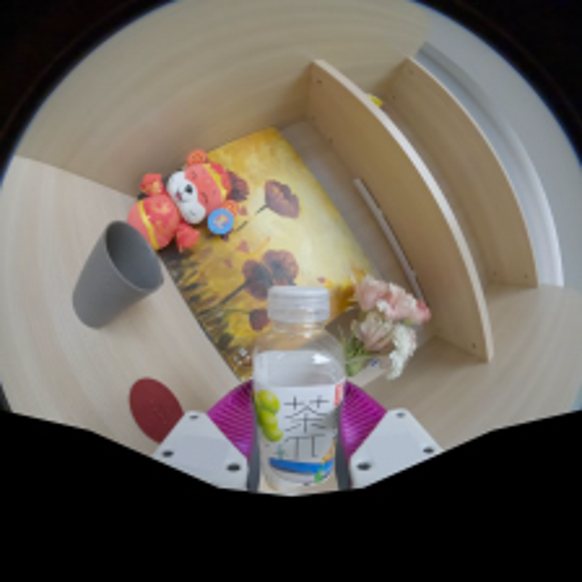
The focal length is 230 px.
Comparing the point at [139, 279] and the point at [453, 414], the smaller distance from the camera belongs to the point at [139, 279].
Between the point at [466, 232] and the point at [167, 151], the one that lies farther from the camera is the point at [466, 232].
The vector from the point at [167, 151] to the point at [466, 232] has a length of 85.9 centimetres.
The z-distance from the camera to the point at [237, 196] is 47.0 centimetres.
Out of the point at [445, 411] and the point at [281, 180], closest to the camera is the point at [445, 411].
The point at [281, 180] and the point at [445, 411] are 62.1 centimetres apart.
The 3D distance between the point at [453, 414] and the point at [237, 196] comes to 64.8 centimetres.
